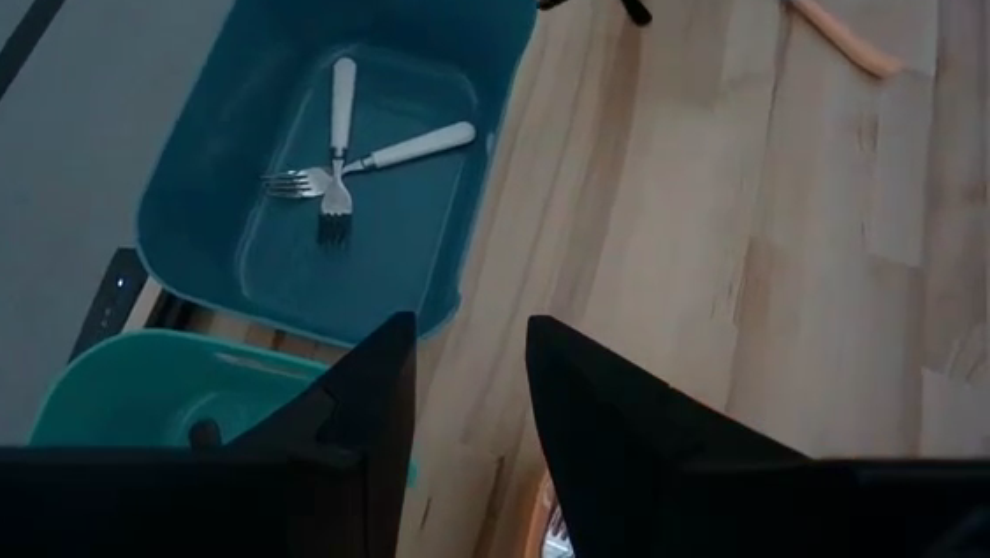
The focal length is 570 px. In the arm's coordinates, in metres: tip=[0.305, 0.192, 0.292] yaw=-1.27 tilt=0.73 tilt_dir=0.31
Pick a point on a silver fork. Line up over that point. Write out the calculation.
Silver fork: at (334, 217)
Where the gripper would land: (450, 440)
Offset right in the picture ~ -0.085 m
Offset up in the picture ~ 0.157 m
Picture right, in the arm's axes = (cos(yaw), sin(yaw)) = (cos(-1.27), sin(-1.27)) = (0.296, -0.955)
Picture up, in the arm's axes = (-sin(yaw), cos(yaw)) = (0.955, 0.296)
Move = offset right * picture right + offset up * picture up = -0.085 * (0.296, -0.955) + 0.157 * (0.955, 0.296) = (0.125, 0.128) m
New position = tip + move = (0.305, 0.192) + (0.125, 0.128) = (0.430, 0.320) m
Length of the move = sqrt(0.125**2 + 0.128**2) = 0.179 m
Already lined up (within 0.02 m)? 0.179 >= 0.02, so no
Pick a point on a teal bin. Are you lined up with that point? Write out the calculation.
Teal bin: at (433, 39)
Where the gripper would land: (450, 440)
Offset right in the picture ~ -0.011 m
Offset up in the picture ~ 0.307 m
Picture right, in the arm's axes = (cos(yaw), sin(yaw)) = (cos(-1.27), sin(-1.27)) = (0.296, -0.955)
Picture up, in the arm's axes = (-sin(yaw), cos(yaw)) = (0.955, 0.296)
Move = offset right * picture right + offset up * picture up = -0.011 * (0.296, -0.955) + 0.307 * (0.955, 0.296) = (0.290, 0.101) m
New position = tip + move = (0.305, 0.192) + (0.290, 0.101) = (0.595, 0.293) m
Length of the move = sqrt(0.290**2 + 0.101**2) = 0.307 m
Lined up (within 0.02 m)? 0.307 >= 0.02, so no
